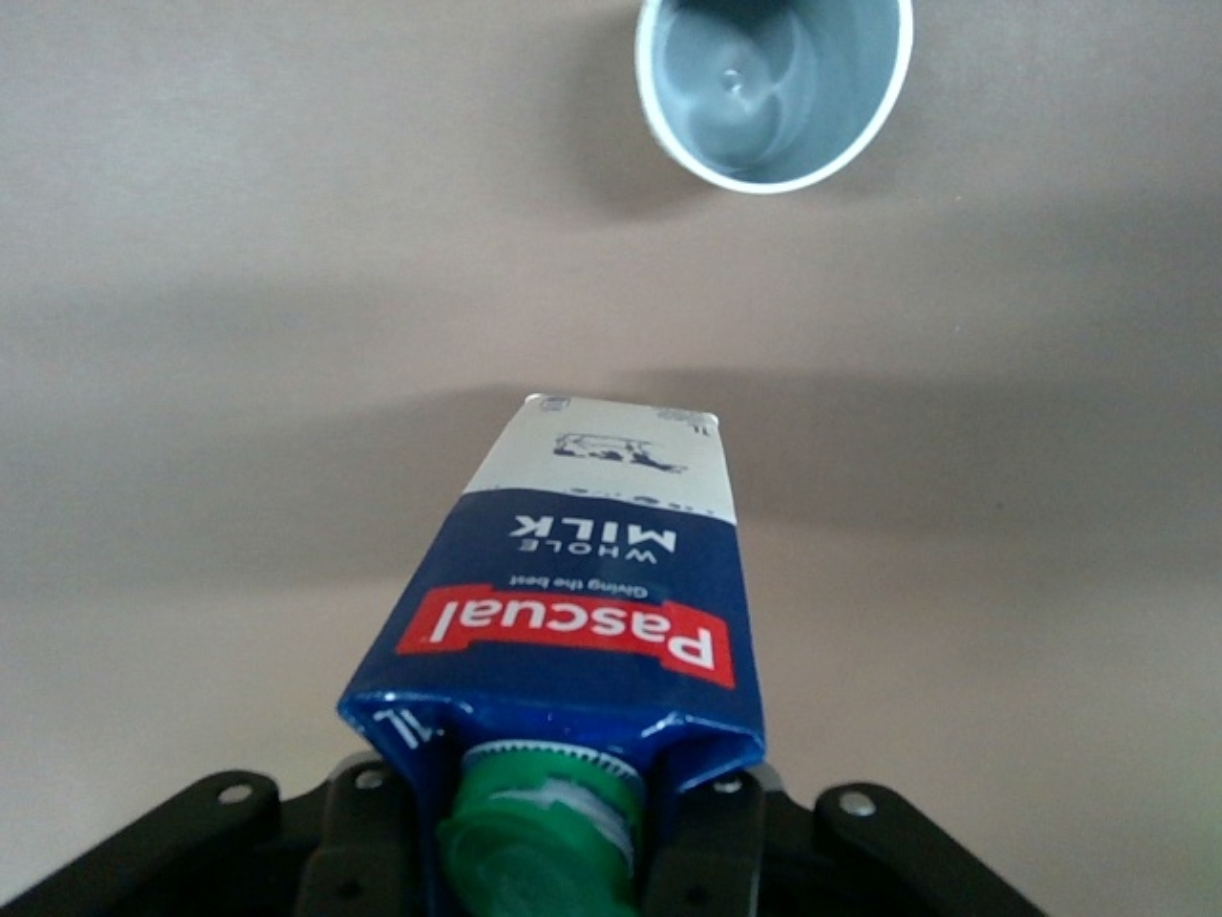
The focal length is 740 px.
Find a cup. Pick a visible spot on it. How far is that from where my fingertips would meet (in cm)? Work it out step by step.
Where the fingertips would meet: at (570, 746), depth ≈ 16.4 cm
Cup: at (766, 94), depth ≈ 31.2 cm
Ahead = object depth − fingertip depth = 31.2 − 16.4 = 14.8 cm
Right of the fingertips ≈ 7.4 cm
Down from the fingertips ≈ -22.0 cm
Straight-line distance = √(ahead² + right² + down²) = √(14.8² + 7.4² + (-22.0)²) = 27.5 cm
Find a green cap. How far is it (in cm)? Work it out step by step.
Location: (541, 835)
Edges: (438, 829), (638, 829)
Size in the image = 638 − 438 = 200 px
True size ≈ 3.0 cm
Depth = focal length × true size ÷ size in the image = 740 × 3.0 ÷ 200 = 11.1 cm
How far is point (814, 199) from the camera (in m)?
0.328
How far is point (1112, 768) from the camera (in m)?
0.448
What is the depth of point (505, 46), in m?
0.307
